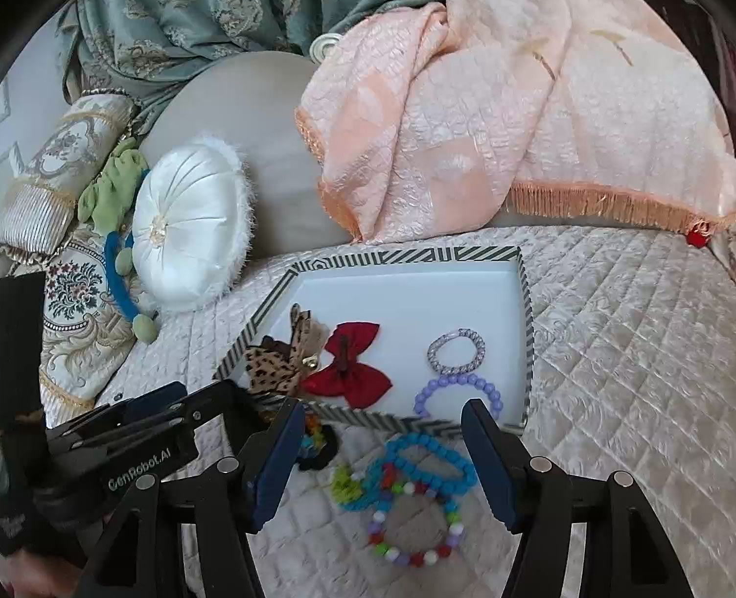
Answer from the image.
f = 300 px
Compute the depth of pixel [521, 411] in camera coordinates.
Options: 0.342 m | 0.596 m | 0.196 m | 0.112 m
0.196 m
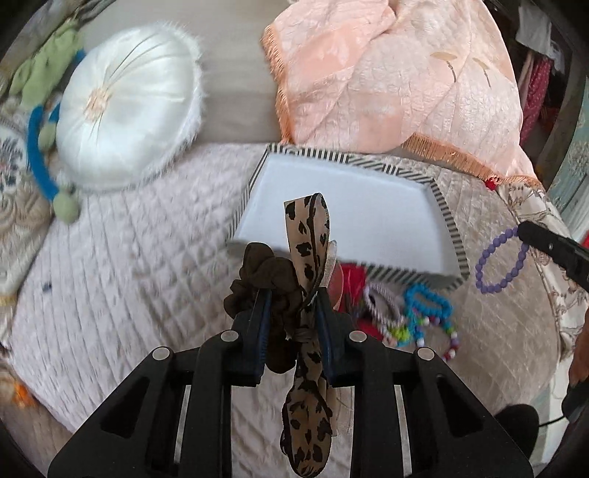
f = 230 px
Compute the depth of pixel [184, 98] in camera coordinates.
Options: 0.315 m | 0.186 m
0.315 m
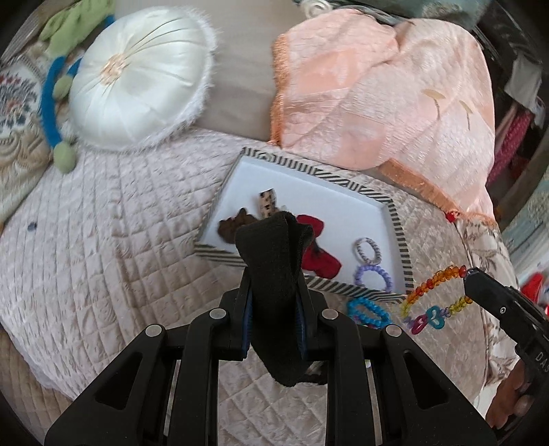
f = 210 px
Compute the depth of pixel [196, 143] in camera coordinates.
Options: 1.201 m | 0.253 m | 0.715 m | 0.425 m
0.425 m
